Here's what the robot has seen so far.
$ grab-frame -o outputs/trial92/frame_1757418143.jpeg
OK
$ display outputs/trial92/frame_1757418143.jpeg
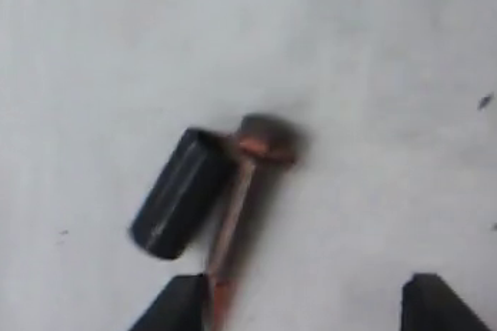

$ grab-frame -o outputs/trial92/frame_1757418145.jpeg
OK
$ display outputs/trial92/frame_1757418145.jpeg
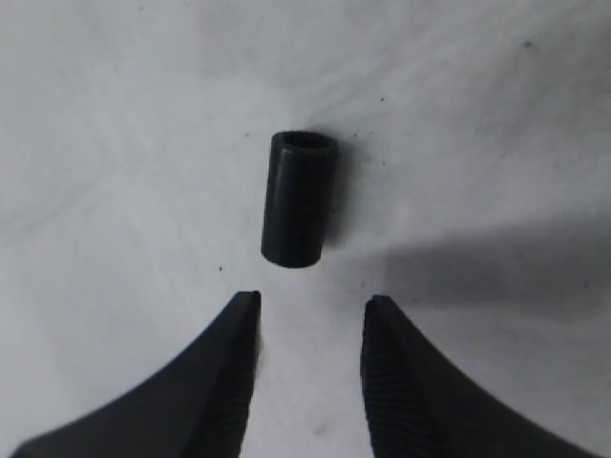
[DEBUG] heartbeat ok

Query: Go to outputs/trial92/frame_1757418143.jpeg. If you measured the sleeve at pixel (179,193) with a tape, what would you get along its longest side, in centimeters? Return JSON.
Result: {"estimate_cm": 4}
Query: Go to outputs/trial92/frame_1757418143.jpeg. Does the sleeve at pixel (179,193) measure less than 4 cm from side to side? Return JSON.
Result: {"estimate": true}
